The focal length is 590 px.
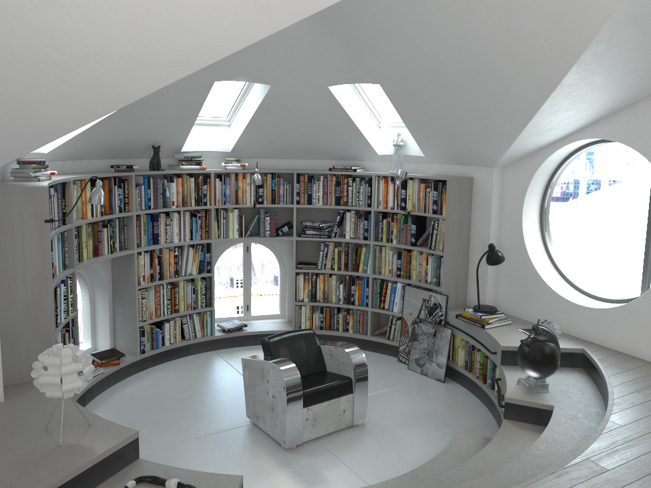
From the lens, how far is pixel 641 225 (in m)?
22.5

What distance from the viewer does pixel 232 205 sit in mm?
6621

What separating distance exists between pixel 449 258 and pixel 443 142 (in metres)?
1.18

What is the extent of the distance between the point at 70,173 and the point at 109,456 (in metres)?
3.04

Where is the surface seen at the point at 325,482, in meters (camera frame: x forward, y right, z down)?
(4.25, 0.00, 1.69)

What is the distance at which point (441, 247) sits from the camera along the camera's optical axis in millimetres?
6079

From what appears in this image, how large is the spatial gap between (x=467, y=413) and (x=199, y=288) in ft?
10.3

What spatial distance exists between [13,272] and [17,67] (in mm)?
1904

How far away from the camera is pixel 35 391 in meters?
4.03

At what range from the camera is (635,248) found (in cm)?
2264

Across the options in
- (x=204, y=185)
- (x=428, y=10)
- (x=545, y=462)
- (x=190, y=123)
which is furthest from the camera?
(x=204, y=185)

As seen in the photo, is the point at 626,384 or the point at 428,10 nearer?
the point at 428,10

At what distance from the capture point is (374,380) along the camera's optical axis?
6.05 meters

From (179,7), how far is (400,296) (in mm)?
4715

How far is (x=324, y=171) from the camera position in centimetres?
668

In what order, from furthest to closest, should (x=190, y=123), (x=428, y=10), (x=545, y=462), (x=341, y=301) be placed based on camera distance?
(x=341, y=301) > (x=190, y=123) > (x=428, y=10) > (x=545, y=462)

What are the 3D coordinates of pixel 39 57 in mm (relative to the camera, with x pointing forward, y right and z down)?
(2517, -1223, -799)

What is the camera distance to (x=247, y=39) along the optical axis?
8.82 feet

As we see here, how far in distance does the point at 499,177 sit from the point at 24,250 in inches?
168

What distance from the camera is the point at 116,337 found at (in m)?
6.23

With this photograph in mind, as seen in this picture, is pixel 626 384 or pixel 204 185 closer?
pixel 626 384

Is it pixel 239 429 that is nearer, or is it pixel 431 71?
pixel 431 71

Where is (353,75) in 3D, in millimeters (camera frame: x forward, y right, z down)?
(5431, 260, -1559)
